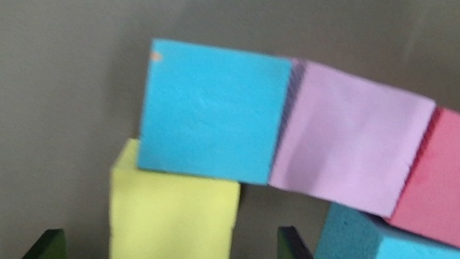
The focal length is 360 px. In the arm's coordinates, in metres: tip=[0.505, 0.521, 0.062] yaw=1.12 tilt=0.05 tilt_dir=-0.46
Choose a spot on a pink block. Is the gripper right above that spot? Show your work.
Pink block: pixel (354, 129)
Where the gripper would land: (172, 229)
Error right in the picture ≈ 0.082 m
Error up in the picture ≈ 0.046 m
Picture right, in the arm's axes = (cos(yaw), sin(yaw)) = (cos(1.12), sin(1.12)) = (0.436, 0.900)
Picture up, in the arm's axes = (-sin(yaw), cos(yaw)) = (-0.900, 0.436)
Move = error right × picture right + error up × picture up = 0.082 × (0.436, 0.900) + 0.046 × (-0.900, 0.436) = (-0.006, 0.094) m
Goal = tip + move = (0.505, 0.521) + (-0.006, 0.094) = (0.499, 0.615) m
Length of the move = √((-0.006)² + 0.094²) = 0.094 m
Lined up (within 0.02 m)? 0.094 ≥ 0.02, so no
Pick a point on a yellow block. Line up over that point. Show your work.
Yellow block: pixel (171, 220)
Where the gripper would land: (172, 229)
Error right in the picture ≈ 0.000 m
Error up in the picture ≈ 0.004 m
Picture right, in the arm's axes = (cos(yaw), sin(yaw)) = (cos(1.12), sin(1.12)) = (0.436, 0.900)
Picture up, in the arm's axes = (-sin(yaw), cos(yaw)) = (-0.900, 0.436)
Move = error right × picture right + error up × picture up = 0.000 × (0.436, 0.900) + 0.004 × (-0.900, 0.436) = (-0.004, 0.002) m
Goal = tip + move = (0.505, 0.521) + (-0.004, 0.002) = (0.501, 0.523) m
Length of the move = √((-0.004)² + 0.002²) = 0.004 m
Lined up already (within 0.02 m)? 0.004 < 0.02, so yes
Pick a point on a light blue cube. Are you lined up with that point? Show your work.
Light blue cube: pixel (215, 99)
Where the gripper would land: (172, 229)
Error right in the picture ≈ 0.020 m
Error up in the picture ≈ 0.061 m
Picture right, in the arm's axes = (cos(yaw), sin(yaw)) = (cos(1.12), sin(1.12)) = (0.436, 0.900)
Picture up, in the arm's axes = (-sin(yaw), cos(yaw)) = (-0.900, 0.436)
Move = error right × picture right + error up × picture up = 0.020 × (0.436, 0.900) + 0.061 × (-0.900, 0.436) = (-0.046, 0.045) m
Goal = tip + move = (0.505, 0.521) + (-0.046, 0.045) = (0.459, 0.566) m
Length of the move = √((-0.046)² + 0.045²) = 0.064 m
Lined up (within 0.02 m)? 0.064 ≥ 0.02, so no
